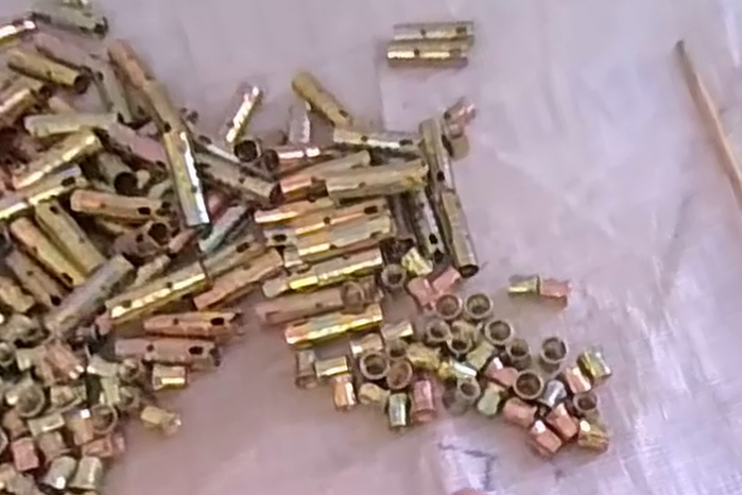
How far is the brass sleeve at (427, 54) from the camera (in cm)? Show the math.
Edge pixels: (385, 53), (468, 53)
True size ≈ 4.1 cm
Apparent size = 468 - 385 = 83 px
Focal length ≈ 800 px
Depth = focal length · true size / apparent size = 800 · 4.1 / 83 = 39.5 cm
